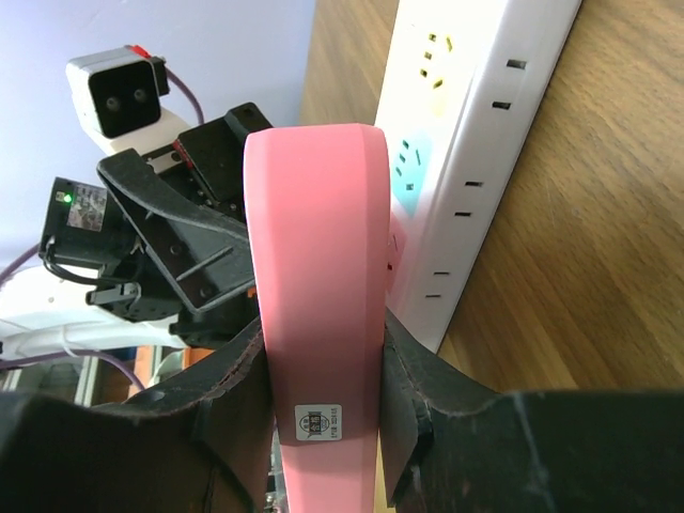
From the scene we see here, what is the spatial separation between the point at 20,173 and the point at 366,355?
72.0 centimetres

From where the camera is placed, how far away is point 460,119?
0.427ft

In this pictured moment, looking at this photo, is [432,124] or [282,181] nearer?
[282,181]

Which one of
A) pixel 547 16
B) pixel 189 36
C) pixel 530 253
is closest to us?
pixel 547 16

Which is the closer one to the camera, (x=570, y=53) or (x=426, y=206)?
(x=570, y=53)

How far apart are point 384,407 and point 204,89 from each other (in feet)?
1.95

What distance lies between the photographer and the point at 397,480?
81mm

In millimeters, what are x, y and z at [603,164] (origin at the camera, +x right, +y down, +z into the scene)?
(68, -25, 111)

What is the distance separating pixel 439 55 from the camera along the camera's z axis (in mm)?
137

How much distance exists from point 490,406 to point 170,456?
0.133 feet

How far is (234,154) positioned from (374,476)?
21.6cm

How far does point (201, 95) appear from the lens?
59.4 cm

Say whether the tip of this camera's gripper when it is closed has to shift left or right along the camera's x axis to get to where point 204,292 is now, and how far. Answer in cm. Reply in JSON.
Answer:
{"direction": "left", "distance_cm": 6.9}

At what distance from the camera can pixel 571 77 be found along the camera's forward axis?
0.12m

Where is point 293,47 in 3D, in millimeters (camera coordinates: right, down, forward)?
(-69, -288, 569)

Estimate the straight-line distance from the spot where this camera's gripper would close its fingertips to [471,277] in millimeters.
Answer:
61

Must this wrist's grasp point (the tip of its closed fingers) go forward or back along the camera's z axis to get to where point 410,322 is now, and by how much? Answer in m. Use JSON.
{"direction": "forward", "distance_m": 0.029}

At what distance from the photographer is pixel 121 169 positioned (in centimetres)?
23.0

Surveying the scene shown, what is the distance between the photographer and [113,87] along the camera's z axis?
24.9 cm

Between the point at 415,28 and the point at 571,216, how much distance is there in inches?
3.36

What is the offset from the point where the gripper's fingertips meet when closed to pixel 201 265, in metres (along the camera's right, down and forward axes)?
(-0.070, -0.016, 0.073)

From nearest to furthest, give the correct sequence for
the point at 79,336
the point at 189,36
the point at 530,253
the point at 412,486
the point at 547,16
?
the point at 412,486
the point at 547,16
the point at 530,253
the point at 79,336
the point at 189,36

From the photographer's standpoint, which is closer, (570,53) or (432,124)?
(570,53)

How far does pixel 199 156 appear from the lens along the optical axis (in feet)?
0.88

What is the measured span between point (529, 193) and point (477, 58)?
46 mm

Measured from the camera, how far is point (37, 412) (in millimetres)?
34

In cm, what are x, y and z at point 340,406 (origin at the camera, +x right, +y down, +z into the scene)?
(-0.1, 3.9, 11.2)
